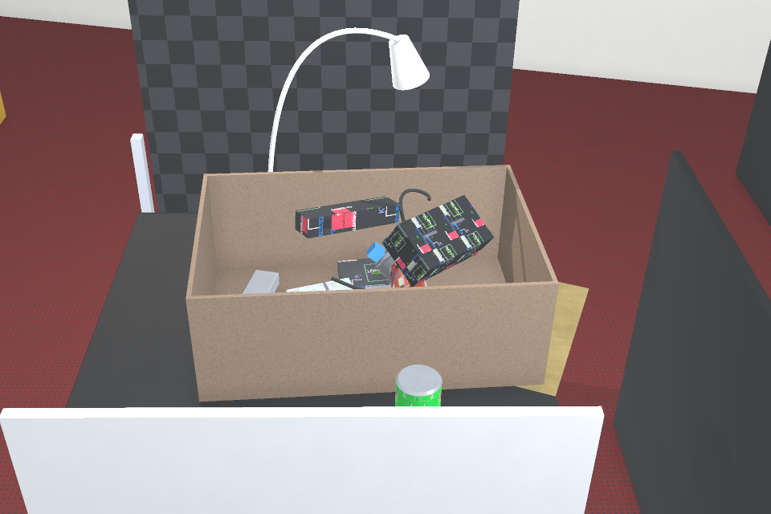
the box at (437, 239) est. width	0.11 m
